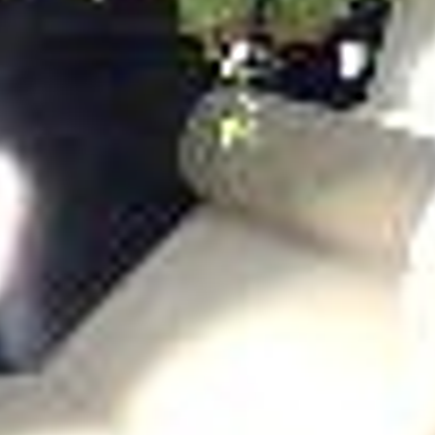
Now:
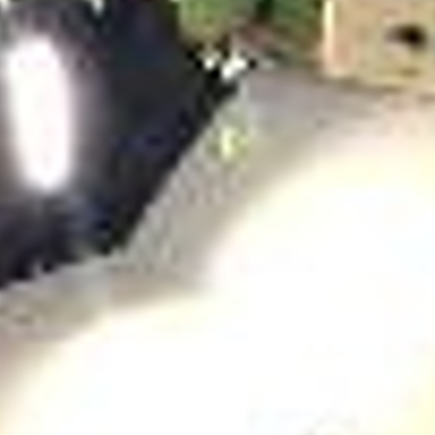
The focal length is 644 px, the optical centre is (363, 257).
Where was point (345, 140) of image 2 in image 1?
[275, 300]
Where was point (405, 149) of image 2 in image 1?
[335, 316]
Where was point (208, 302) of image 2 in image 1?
out of view
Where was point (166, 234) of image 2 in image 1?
[86, 365]
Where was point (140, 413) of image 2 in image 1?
out of view
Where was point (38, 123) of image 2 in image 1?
out of view
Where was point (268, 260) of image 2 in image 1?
[193, 402]
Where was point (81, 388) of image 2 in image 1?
out of view
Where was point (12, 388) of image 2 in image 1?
out of view
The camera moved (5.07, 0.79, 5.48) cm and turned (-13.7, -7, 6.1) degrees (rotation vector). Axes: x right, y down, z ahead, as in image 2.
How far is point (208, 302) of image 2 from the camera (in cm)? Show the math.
In image 1: out of view, so can't triangulate
Depth by eye ≈ 268.4 cm
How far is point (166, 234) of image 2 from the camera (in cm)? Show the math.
In image 1: (86, 365)
Lens distortion: too large to triangulate
Depth by eye ≈ 298.8 cm
